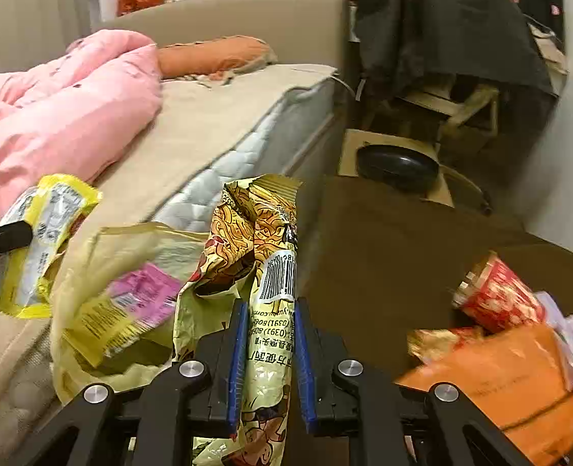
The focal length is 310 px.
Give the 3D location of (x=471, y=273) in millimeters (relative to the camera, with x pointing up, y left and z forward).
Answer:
(-41, -184, 273)

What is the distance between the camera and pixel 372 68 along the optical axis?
0.900 meters

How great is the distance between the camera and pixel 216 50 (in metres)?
0.991

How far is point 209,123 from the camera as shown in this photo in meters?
0.619

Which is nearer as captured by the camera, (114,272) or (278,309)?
(278,309)

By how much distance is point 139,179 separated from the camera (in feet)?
1.463

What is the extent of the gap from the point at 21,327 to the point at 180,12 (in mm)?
1490

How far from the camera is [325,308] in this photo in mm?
274

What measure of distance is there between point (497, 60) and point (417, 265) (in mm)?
772

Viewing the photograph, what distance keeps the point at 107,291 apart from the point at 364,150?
799 millimetres

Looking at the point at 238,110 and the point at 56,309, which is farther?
the point at 238,110

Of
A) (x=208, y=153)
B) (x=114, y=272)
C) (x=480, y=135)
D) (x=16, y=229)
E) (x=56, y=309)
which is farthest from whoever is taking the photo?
(x=480, y=135)

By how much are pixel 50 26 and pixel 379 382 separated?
2.734 metres

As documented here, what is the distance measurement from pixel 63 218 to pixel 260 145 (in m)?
0.423

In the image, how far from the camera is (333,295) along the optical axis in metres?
0.284

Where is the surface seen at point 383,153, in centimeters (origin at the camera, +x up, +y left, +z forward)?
(23.4, -28.9, 88.0)

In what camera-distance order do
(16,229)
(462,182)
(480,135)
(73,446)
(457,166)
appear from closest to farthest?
(73,446)
(16,229)
(480,135)
(462,182)
(457,166)

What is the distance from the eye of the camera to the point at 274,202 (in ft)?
0.463

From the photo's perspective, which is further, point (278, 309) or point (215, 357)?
point (278, 309)

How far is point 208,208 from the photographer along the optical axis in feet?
1.507

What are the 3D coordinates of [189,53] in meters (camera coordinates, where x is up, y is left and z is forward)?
(0.674, 0.354, 1.003)

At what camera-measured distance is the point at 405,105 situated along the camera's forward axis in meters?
1.047

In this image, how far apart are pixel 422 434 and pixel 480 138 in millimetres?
1215
